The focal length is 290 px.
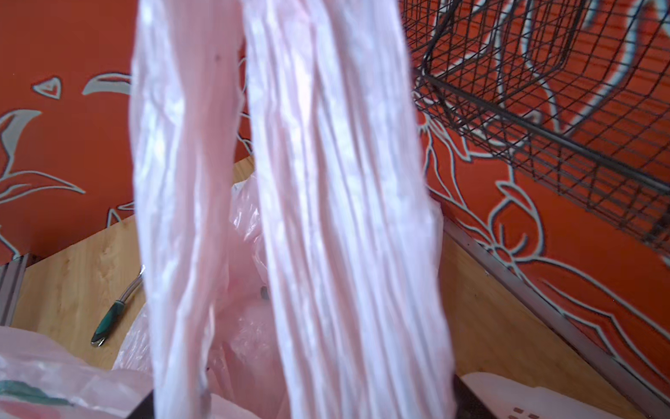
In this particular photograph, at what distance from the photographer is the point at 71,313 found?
0.466 metres

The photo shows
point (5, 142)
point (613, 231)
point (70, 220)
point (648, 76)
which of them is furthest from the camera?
point (70, 220)

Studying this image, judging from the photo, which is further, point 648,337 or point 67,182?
point 67,182

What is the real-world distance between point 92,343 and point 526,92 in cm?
64.9

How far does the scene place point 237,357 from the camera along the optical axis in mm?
373

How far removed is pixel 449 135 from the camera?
42.8 centimetres

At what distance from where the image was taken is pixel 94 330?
441 mm

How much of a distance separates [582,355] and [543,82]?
29.6 cm

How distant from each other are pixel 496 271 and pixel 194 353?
458 mm

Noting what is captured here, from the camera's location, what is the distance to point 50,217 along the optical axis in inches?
21.91

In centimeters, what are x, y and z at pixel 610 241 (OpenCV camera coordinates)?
(26.9, 2.9, 31.1)

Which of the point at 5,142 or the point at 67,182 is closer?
the point at 5,142

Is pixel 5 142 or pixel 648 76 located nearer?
pixel 648 76

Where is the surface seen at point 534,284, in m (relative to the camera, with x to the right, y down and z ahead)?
(0.264, 0.092, 0.415)

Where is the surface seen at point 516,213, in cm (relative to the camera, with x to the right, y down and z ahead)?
(22.9, 0.4, 39.0)

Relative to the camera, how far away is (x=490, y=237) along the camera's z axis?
0.448 meters

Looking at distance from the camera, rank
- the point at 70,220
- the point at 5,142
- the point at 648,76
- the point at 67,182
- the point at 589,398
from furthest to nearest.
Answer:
the point at 70,220
the point at 67,182
the point at 5,142
the point at 589,398
the point at 648,76

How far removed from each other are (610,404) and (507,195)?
0.717 ft

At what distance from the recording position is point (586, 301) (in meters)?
0.362

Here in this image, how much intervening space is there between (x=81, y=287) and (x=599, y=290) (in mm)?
770

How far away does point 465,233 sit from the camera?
0.484 metres

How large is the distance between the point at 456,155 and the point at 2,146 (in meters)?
0.758

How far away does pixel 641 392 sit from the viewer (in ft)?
1.120
